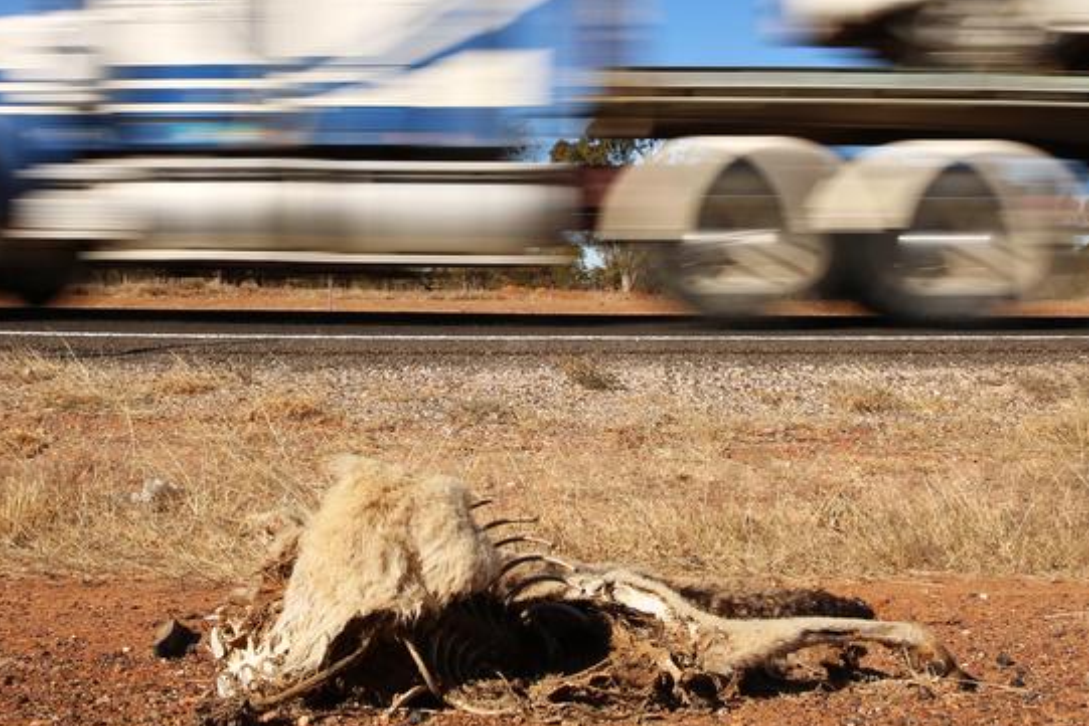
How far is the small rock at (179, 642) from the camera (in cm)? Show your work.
Edges: (179, 620), (159, 658)
Physical size ≈ 11.7 cm
Size in the image = √((179 − 159)² + (658 − 620)²) = 43 px
Focal length ≈ 1410 px
Depth = focal length × physical size / size in the image = 1410 × 11.7 / 43 = 383.7 cm
